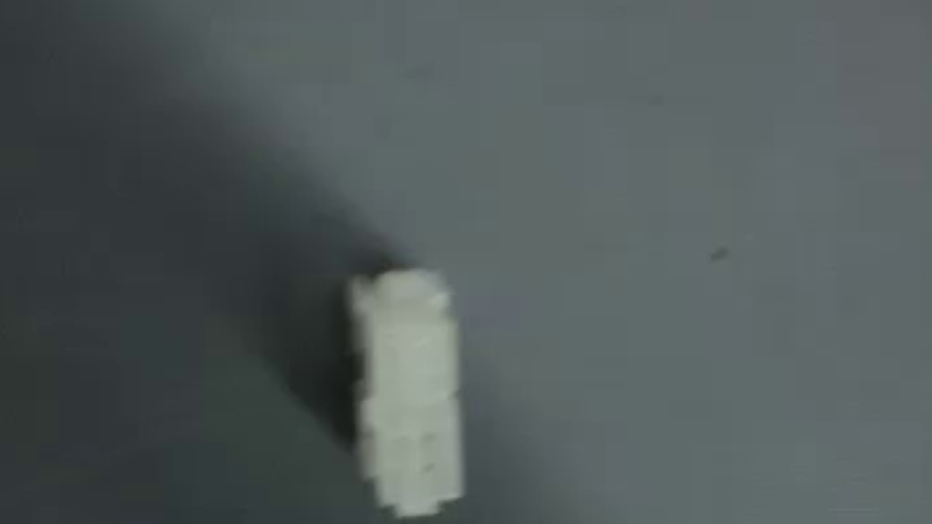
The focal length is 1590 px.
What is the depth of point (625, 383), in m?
0.228
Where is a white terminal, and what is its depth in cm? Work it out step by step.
Location: (401, 309)
Edges: (399, 273), (416, 515)
Span in pixels = sqrt((416 - 399)^2 + (515 - 273)^2) = 243 px
Physical span ≈ 3.2 cm
Distance = focal length * physical span / span in pixels = 1590 * 3.2 / 243 = 20.9 cm
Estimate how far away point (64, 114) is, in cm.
20.8
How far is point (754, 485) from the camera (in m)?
0.235
